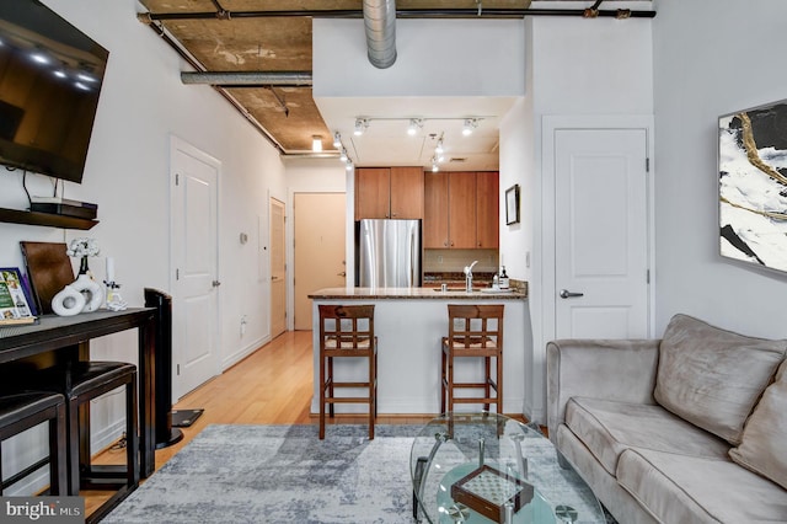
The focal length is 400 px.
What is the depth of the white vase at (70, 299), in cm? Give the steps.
Endpoints: (51, 301), (86, 301)
Physical size ≈ 17.0 cm
Apparent size = 86 - 51 = 35 px
Depth = focal length × physical size / apparent size = 400 × 17.0 / 35 = 194.3 cm
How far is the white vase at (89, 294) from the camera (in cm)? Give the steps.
Endpoints: (81, 274), (95, 310)
Physical size ≈ 20.5 cm
Apparent size = √((95 - 81)² + (310 - 274)²) = 39 px
Depth = focal length × physical size / apparent size = 400 × 20.5 / 39 = 210.3 cm
